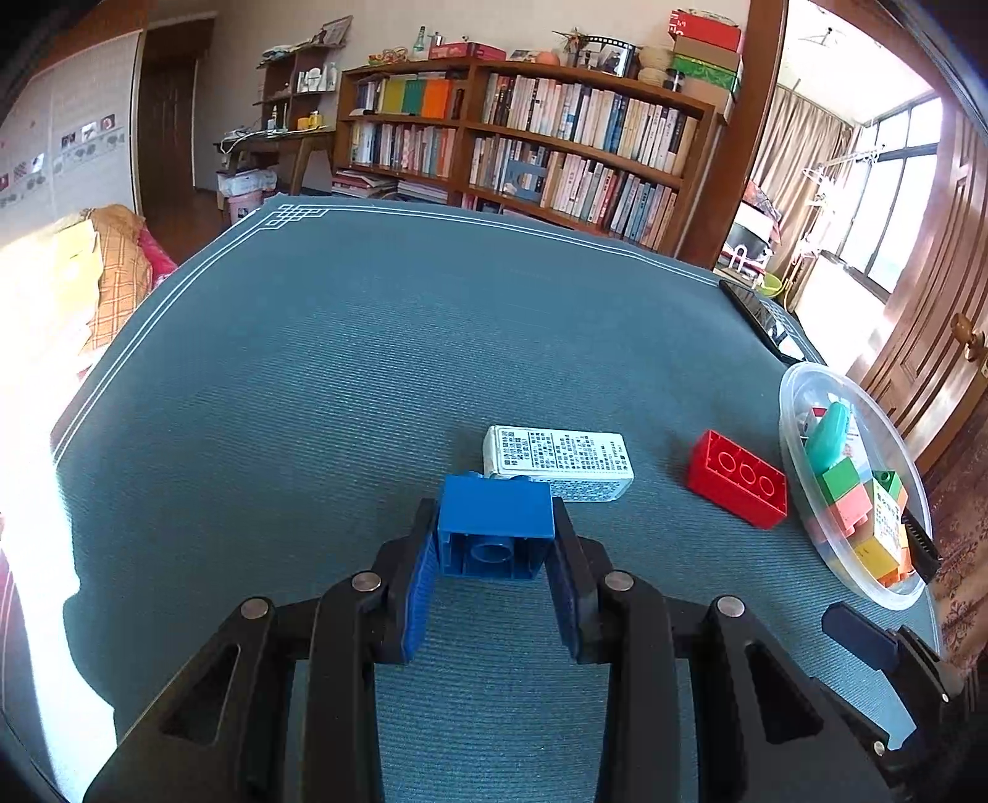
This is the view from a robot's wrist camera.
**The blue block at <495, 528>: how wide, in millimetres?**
The true width of the blue block at <495, 528> is 31 millimetres.

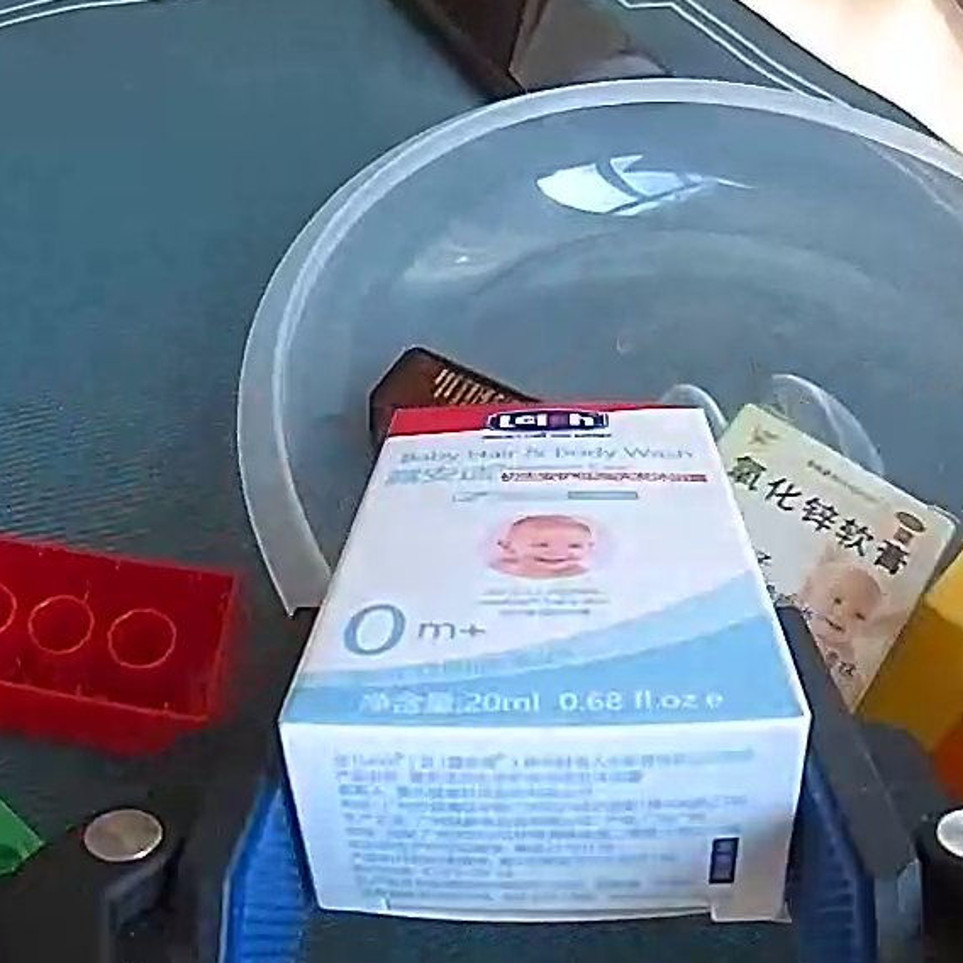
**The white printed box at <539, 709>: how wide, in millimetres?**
The true width of the white printed box at <539, 709> is 45 millimetres.

